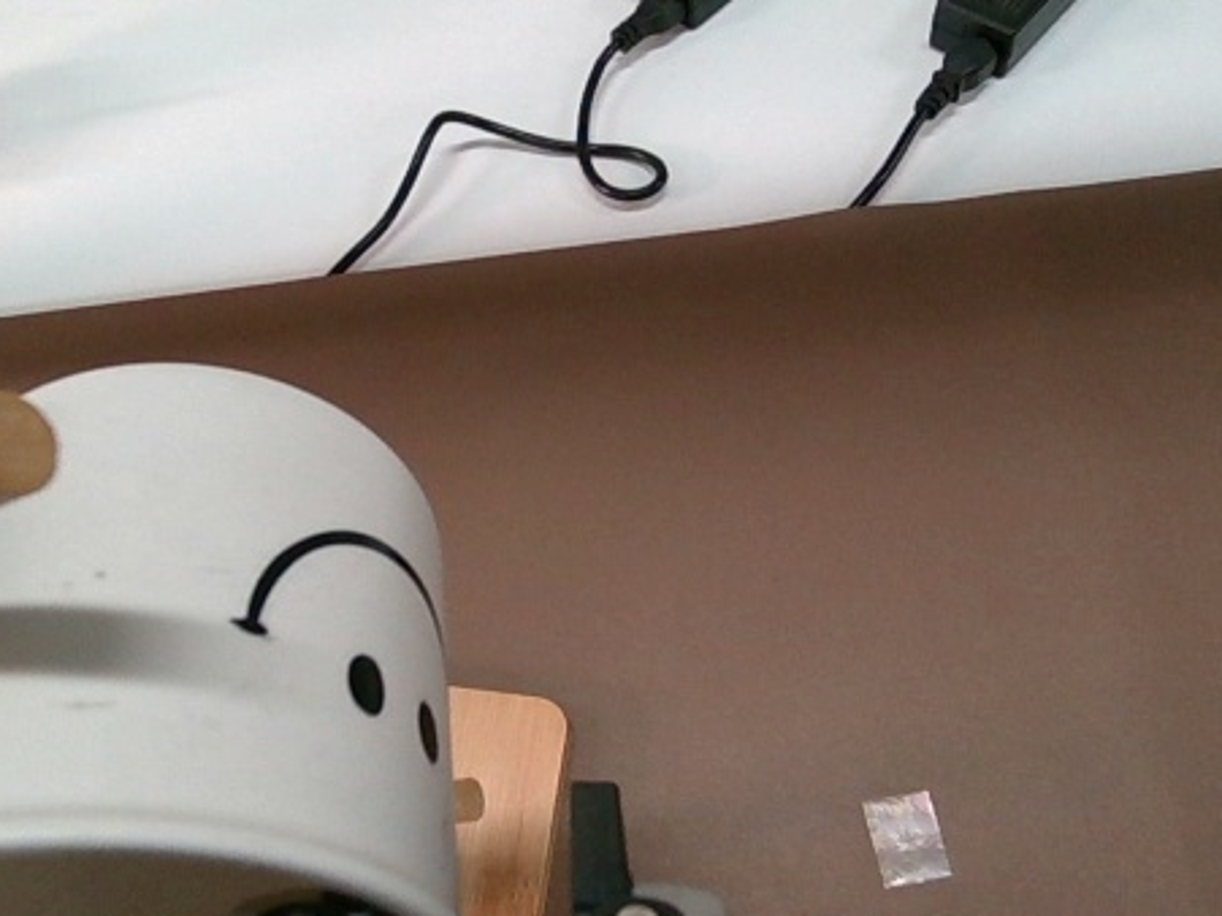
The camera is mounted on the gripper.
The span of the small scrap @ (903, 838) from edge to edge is 0.024m.
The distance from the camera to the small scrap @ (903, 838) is 0.372m.
